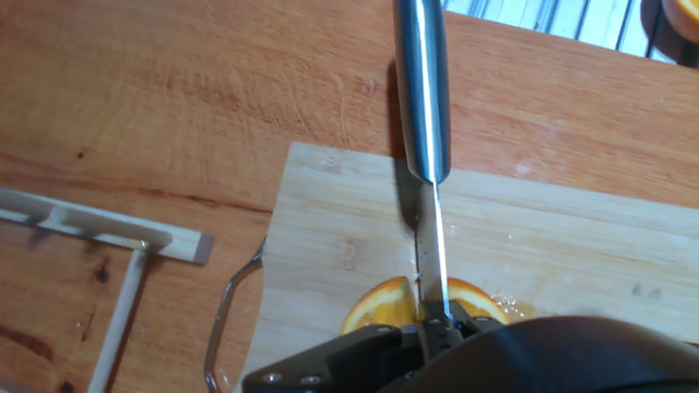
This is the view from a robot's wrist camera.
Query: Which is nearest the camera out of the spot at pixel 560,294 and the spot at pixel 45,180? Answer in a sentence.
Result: The spot at pixel 560,294 is nearer the lens.
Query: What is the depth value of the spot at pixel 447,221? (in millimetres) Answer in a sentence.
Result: It's about 292 mm away.
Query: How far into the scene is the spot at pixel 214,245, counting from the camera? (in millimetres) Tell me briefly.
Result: 322 mm from the camera.
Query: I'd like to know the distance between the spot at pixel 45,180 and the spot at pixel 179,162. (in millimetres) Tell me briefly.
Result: About 98 mm.
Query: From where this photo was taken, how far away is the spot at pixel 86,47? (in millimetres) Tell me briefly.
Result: Somewhere near 369 mm.
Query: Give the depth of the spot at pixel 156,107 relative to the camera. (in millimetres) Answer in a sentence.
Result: Its depth is about 350 mm.
